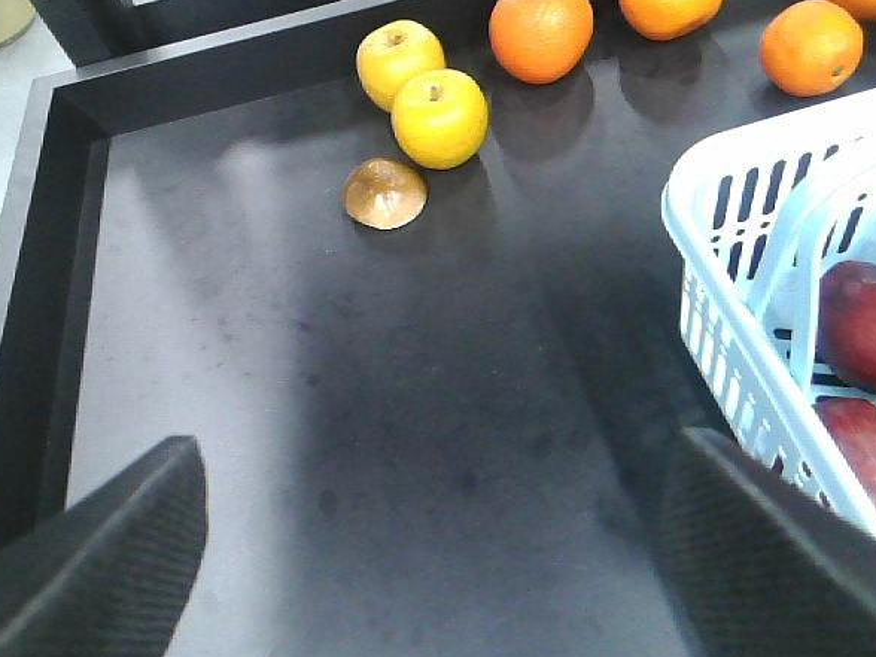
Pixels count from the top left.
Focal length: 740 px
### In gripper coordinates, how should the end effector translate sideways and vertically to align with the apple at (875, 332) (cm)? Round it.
26 right; 11 down

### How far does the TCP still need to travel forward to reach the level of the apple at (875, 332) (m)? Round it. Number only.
0.29

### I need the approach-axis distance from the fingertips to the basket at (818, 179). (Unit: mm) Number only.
181

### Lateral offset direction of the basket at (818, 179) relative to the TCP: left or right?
right

